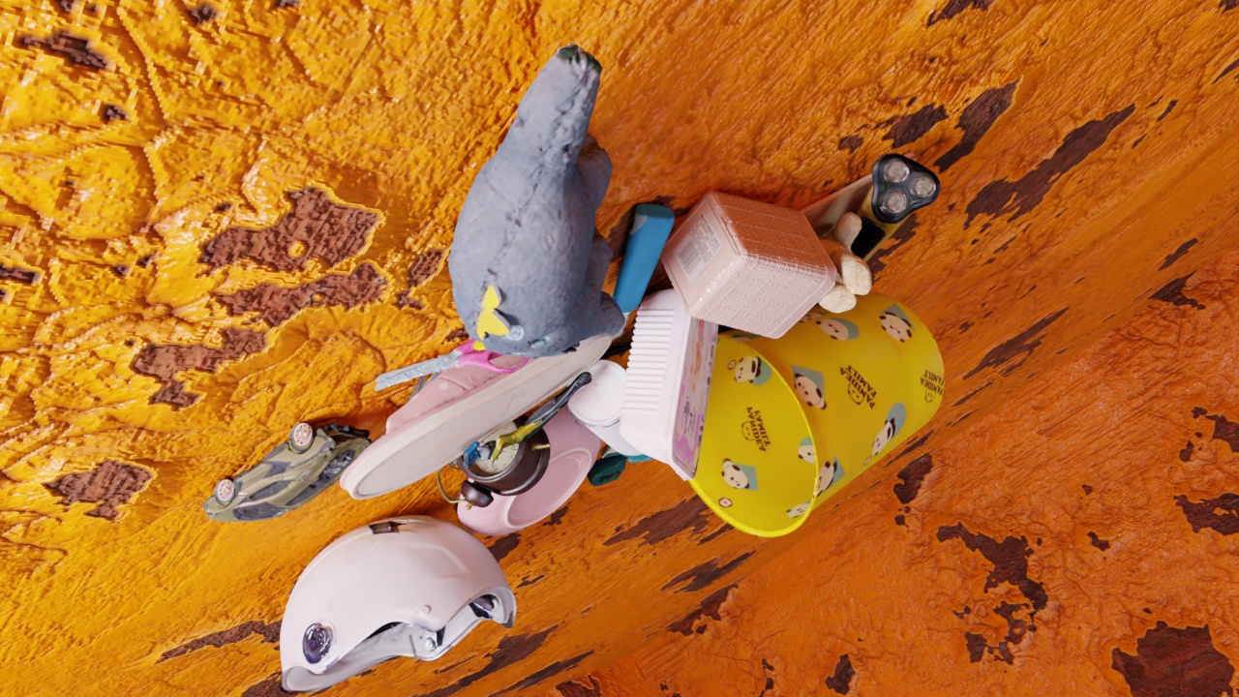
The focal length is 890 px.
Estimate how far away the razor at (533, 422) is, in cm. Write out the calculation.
Opposite edges: (462, 463), (592, 379)
Real size parallel to the image plane ≈ 13.8 cm
Size in pixels = √((592 - 462)² + (463 - 379)²) = 155 px
Depth = focal length · real size / size in pixels = 890 · 13.8 / 155 = 79.2 cm
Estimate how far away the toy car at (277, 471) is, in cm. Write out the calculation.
Opposite edges: (220, 521), (350, 426)
Real size parallel to the image plane ≈ 13.6 cm
Size in pixels = √((350 - 220)² + (521 - 426)²) = 161 px
Depth = focal length · real size / size in pixels = 890 · 13.6 / 161 = 75.2 cm
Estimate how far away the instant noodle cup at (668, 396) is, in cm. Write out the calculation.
Opposite edges: (677, 293), (650, 457)
Real size parallel to the image plane ≈ 15.6 cm
Size in pixels = √((677 - 650)² + (457 - 293)²) = 166 px
Depth = focal length · real size / size in pixels = 890 · 15.6 / 166 = 83.6 cm
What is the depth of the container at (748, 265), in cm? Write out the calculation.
Opposite edges: (665, 245), (833, 286)
Real size parallel to the image plane ≈ 14.6 cm
Size in pixels = √((833 - 665)² + (286 - 245)²) = 173 px
Depth = focal length · real size / size in pixels = 890 · 14.6 / 173 = 75.1 cm
